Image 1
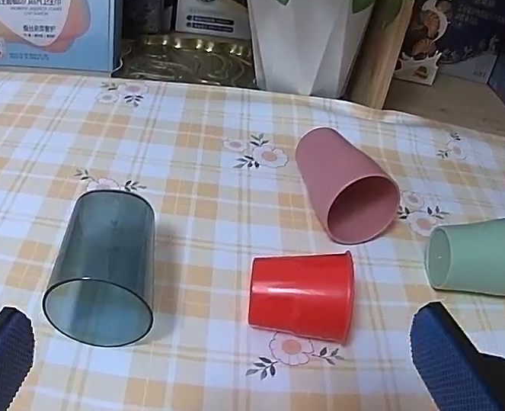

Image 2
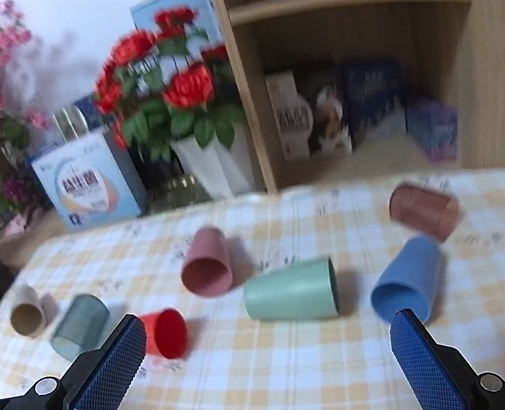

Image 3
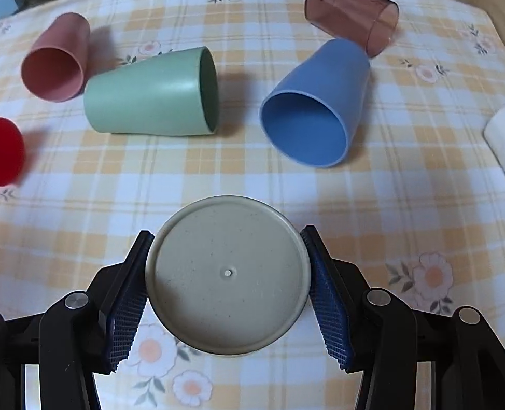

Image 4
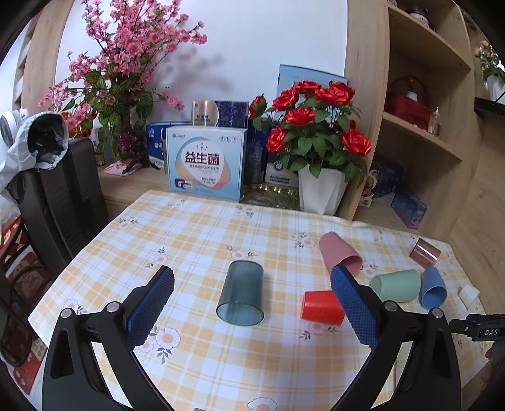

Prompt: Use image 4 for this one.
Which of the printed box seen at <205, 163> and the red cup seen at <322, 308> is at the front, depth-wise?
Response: the red cup

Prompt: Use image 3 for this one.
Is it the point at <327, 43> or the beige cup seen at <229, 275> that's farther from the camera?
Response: the point at <327, 43>

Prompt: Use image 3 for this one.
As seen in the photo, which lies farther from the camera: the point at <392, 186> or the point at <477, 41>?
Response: the point at <477, 41>

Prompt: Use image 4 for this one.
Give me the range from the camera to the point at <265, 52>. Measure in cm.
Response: 62.4 centimetres

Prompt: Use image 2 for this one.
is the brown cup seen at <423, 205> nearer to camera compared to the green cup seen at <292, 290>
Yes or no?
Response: no

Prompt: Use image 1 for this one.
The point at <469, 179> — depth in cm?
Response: 53.0 centimetres

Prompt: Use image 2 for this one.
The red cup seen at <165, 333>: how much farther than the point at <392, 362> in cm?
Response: 7.2 centimetres

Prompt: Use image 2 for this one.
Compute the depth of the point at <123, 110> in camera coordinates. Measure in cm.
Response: 49.8 centimetres

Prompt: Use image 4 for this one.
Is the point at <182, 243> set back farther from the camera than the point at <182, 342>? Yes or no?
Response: yes

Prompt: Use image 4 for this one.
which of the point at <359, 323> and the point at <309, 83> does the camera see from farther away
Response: the point at <309, 83>

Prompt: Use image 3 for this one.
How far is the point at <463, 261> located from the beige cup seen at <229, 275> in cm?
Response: 21.9 centimetres

